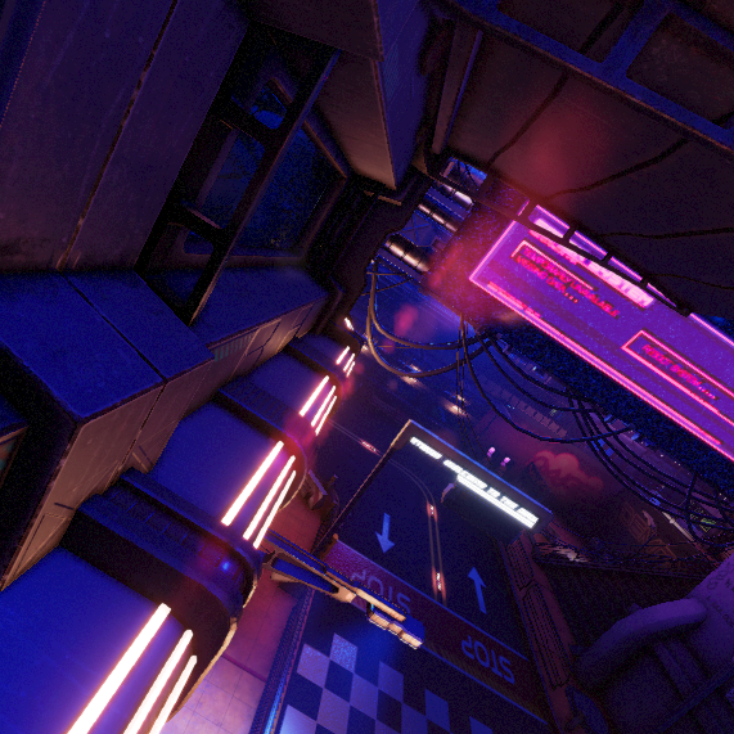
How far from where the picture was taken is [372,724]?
12044mm

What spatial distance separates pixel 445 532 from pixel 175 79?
25.0 meters

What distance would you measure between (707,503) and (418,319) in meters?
23.6

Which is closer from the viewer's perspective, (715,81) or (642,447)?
(715,81)

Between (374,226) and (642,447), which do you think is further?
(642,447)

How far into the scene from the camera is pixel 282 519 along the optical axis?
16.6 m

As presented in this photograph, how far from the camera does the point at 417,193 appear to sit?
5.99 m

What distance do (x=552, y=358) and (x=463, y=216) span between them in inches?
194

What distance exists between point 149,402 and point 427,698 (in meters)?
16.5

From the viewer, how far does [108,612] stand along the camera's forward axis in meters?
1.56

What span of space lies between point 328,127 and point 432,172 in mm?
2222

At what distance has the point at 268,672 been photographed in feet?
37.4

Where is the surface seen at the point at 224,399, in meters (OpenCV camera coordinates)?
(-1.08, 0.24, 3.14)

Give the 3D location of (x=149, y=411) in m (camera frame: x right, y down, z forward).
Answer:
(-0.88, 0.18, 1.69)

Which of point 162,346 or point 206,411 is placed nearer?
point 162,346

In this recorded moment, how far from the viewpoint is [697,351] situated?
1109 centimetres

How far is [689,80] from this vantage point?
2106mm

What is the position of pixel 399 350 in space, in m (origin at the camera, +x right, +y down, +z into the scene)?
(2.84, -1.49, 36.07)

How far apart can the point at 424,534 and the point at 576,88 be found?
22.4 metres

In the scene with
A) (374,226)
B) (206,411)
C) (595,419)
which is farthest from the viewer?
(595,419)

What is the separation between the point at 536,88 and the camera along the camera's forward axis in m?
2.92

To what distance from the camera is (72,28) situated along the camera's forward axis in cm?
109

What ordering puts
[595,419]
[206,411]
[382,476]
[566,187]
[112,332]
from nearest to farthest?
[112,332] → [206,411] → [566,187] → [382,476] → [595,419]
